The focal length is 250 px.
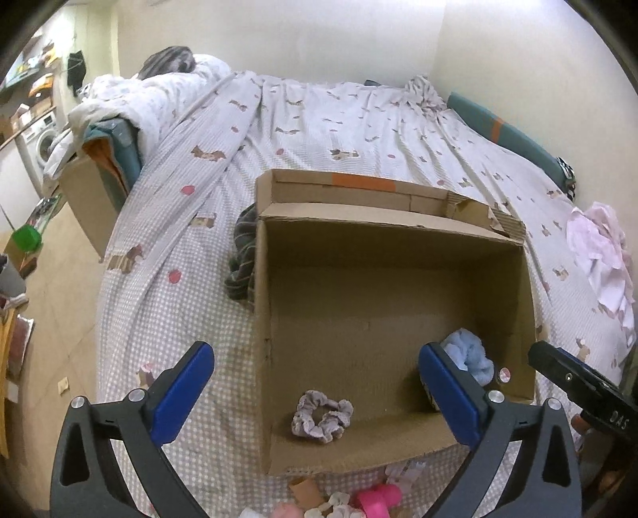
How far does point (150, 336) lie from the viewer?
243 mm

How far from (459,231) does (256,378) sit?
0.661ft

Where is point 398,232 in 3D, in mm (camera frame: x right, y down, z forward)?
(67, -31, 192)

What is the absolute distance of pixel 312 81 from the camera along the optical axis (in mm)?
1214

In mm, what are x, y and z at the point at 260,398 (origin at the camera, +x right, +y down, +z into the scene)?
(-35, 80, 136)

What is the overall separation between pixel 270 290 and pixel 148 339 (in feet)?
0.56

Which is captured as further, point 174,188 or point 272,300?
point 174,188

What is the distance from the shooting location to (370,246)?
0.22 meters

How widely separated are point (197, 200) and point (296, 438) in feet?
1.30

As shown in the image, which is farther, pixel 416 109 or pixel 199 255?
pixel 416 109

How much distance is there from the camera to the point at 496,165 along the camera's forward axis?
744mm

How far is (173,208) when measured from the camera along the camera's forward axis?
356 mm

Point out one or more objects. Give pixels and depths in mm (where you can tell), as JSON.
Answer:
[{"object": "fluffy light-blue scrunchie", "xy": [466, 355], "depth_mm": 235}, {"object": "open cardboard box", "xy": [398, 243], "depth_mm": 214}, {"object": "grey lace scrunchie", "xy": [322, 414]}, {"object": "dark striped cloth", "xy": [241, 259], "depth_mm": 283}, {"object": "checked quilt", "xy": [191, 318], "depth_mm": 269}]

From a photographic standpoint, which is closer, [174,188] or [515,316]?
[515,316]

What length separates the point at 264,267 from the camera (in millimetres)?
182

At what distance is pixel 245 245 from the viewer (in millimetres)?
283

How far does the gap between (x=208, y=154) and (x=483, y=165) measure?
89.9 cm

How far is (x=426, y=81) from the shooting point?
111.1cm
